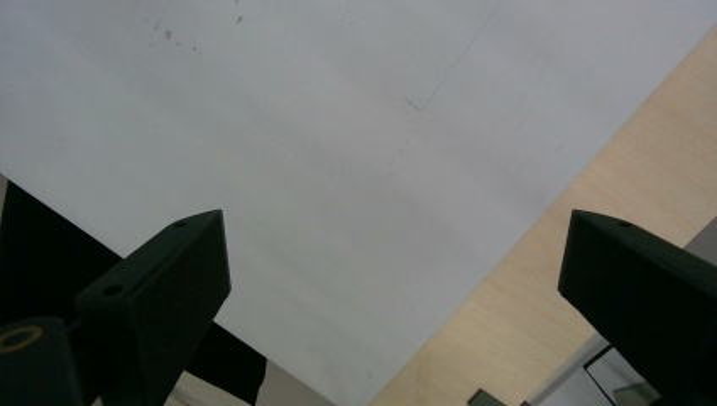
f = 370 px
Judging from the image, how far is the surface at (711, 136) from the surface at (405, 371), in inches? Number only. 13.2
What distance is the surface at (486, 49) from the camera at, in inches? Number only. 11.3
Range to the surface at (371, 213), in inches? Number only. 12.5
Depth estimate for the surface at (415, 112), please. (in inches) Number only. 11.8
